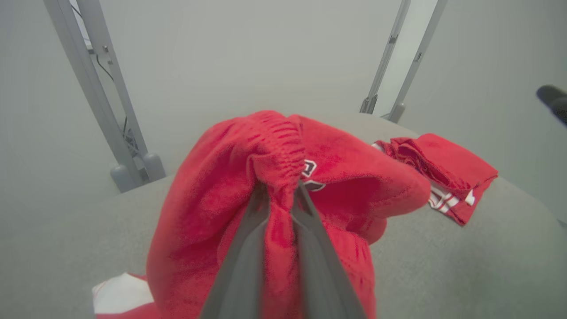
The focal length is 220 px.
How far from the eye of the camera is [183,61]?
1.644 feet

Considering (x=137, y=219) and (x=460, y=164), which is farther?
(x=460, y=164)

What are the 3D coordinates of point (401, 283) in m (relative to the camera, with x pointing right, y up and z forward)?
(0.130, -0.140, 0.235)

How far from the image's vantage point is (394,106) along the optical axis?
1.00 meters

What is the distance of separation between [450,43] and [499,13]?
0.15 metres

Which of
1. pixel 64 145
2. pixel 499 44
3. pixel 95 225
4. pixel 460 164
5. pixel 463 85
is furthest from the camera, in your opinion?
pixel 463 85

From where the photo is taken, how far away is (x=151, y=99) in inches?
19.79

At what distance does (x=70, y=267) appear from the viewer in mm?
221

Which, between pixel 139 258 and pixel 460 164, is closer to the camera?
pixel 139 258

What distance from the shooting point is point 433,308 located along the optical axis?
220 mm

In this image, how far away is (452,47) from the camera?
760 millimetres

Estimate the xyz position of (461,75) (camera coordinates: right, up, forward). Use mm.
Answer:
(644, 284, 767)

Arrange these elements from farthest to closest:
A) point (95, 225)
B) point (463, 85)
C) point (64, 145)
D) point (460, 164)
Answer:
1. point (463, 85)
2. point (64, 145)
3. point (460, 164)
4. point (95, 225)

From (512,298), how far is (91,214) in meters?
0.53

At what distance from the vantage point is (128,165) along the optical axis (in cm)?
54.4

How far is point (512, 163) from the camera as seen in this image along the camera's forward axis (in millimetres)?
738

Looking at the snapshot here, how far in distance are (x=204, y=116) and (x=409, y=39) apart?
853 millimetres

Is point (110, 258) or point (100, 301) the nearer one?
point (100, 301)

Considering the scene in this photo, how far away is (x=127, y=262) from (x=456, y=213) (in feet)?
1.41

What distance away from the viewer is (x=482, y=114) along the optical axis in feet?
2.47

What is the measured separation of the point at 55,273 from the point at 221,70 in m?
0.50

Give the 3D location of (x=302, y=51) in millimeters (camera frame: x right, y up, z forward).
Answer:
(65, 326, 691)

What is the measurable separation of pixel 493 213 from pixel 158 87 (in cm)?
69.1
